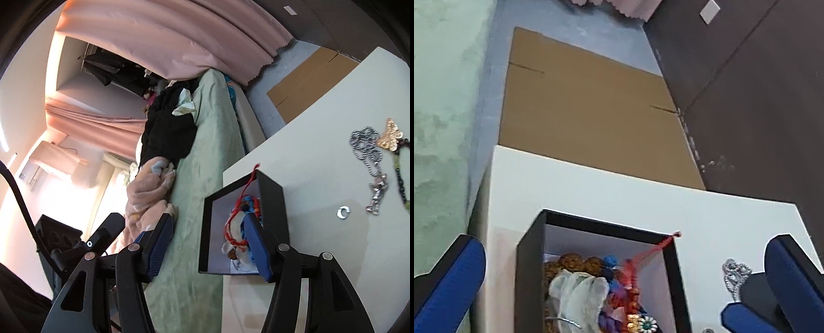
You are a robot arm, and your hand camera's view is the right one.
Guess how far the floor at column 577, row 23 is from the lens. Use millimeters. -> Roughly 1413 millimeters from the viewpoint.
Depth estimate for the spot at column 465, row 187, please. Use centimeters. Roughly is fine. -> Estimated at 26 centimeters.
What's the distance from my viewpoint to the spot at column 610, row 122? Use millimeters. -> The depth is 1114 millimeters.
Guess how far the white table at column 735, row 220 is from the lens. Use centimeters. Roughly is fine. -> Somewhere near 40 centimeters.
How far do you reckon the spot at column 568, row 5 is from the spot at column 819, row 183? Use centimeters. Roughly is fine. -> The distance is about 127 centimeters.
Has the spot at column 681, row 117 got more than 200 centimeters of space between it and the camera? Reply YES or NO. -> NO
